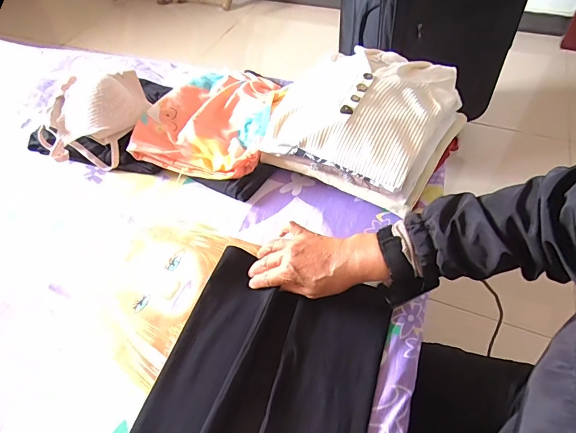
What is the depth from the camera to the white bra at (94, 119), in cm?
69.9
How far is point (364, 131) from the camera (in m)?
0.567
